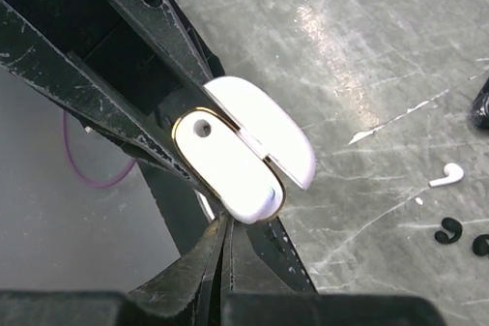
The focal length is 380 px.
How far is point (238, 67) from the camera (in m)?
0.434
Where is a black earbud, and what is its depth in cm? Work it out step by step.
Position in the image: (450, 224)
Edges: (443, 243), (455, 220)
Span in the image = √((455 - 443)² + (243 - 220)²) = 26 px
True span ≈ 2.5 cm
Depth = focal length · true span / span in the image = 380 · 2.5 / 26 = 36.5 cm
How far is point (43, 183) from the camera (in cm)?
48.2
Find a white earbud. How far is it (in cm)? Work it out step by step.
Position in the image: (452, 171)
Edges: (439, 186), (459, 166)
Span in the image = √((459 - 439)² + (186 - 166)²) = 28 px
True span ≈ 2.7 cm
Depth = focal length · true span / span in the image = 380 · 2.7 / 28 = 36.6 cm
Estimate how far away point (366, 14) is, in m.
0.404
